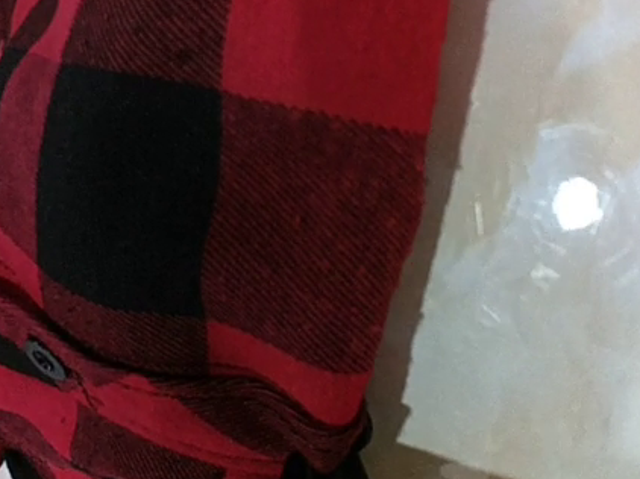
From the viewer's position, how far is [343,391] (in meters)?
0.081

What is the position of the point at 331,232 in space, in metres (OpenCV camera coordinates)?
(0.002, -0.001, 0.075)

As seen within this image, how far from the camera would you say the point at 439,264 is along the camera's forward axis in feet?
0.280

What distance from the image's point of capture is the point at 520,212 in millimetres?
75

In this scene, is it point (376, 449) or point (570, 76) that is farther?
point (376, 449)

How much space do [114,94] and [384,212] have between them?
4.5 centimetres

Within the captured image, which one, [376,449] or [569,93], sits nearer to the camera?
[569,93]

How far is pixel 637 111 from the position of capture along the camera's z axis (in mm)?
62

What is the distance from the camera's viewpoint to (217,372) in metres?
0.086

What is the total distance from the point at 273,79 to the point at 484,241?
0.041 meters

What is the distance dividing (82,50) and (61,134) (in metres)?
0.015

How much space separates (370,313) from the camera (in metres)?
0.079

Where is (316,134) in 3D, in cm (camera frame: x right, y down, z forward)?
(-0.1, -1.5, 7.1)

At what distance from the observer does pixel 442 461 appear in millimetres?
87

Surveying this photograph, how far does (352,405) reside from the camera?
0.082 metres

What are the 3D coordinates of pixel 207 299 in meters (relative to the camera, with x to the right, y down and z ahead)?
(-0.018, 0.010, 0.081)

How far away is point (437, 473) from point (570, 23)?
3.16 inches

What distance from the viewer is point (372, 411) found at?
9.6 cm

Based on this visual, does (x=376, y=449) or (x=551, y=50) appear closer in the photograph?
(x=551, y=50)
